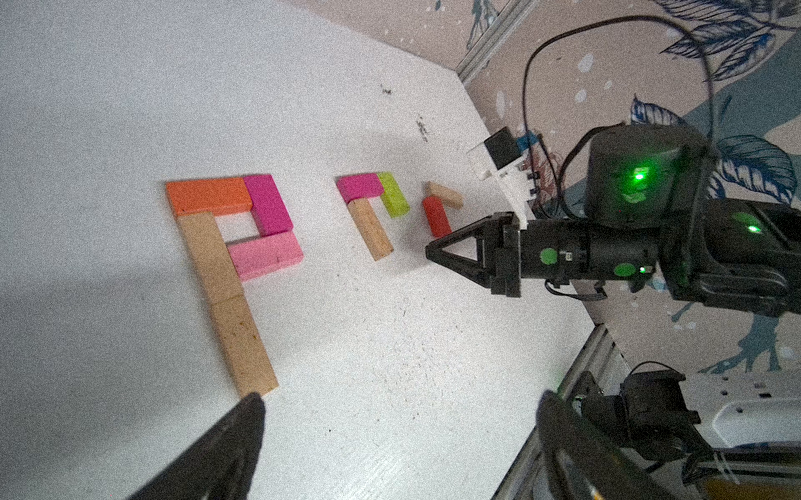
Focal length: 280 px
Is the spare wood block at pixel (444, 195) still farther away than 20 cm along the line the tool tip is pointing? Yes
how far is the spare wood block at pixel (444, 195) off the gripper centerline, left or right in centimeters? right 7.8
